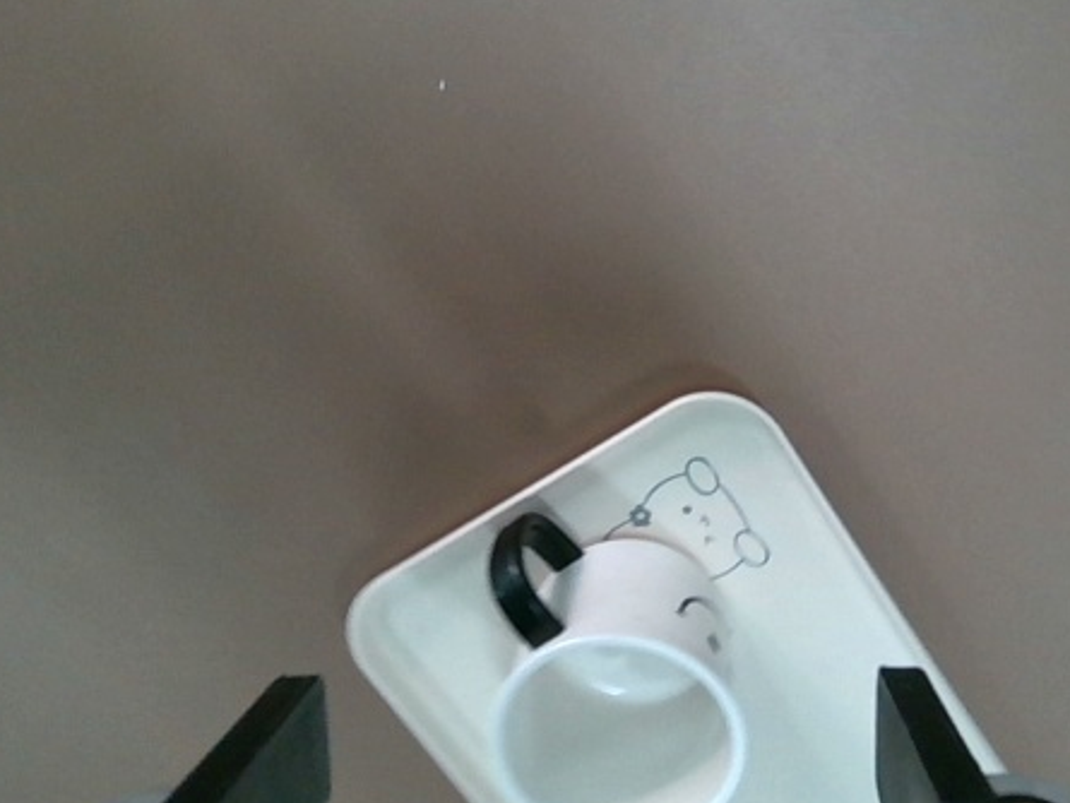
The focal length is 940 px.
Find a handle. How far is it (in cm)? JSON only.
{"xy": [532, 532], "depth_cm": 38.3}
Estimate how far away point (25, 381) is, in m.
0.396
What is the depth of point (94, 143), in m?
0.369
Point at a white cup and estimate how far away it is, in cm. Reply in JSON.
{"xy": [619, 724], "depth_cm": 41.6}
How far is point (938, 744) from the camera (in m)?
0.123
